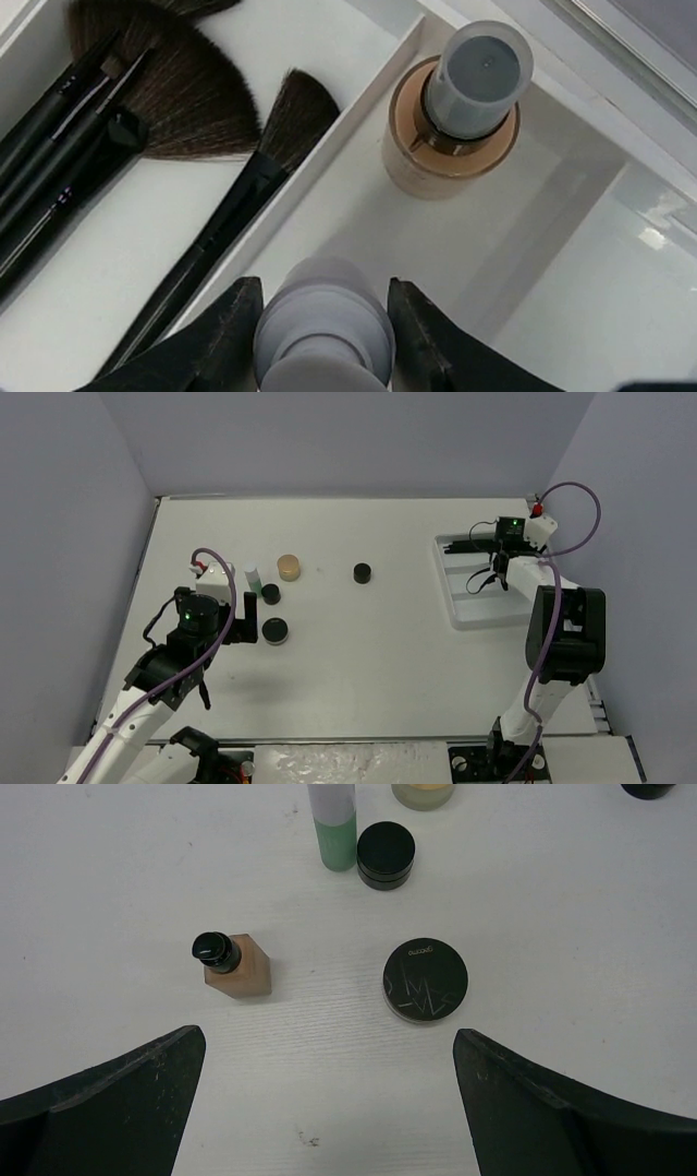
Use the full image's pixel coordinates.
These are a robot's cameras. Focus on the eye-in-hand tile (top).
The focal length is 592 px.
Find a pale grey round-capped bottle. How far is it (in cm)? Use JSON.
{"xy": [327, 379], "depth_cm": 9.5}
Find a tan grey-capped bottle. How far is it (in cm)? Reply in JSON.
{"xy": [457, 125], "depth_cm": 13.6}
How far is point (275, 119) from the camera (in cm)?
21.1
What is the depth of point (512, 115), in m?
0.163
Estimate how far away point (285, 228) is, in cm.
21.4
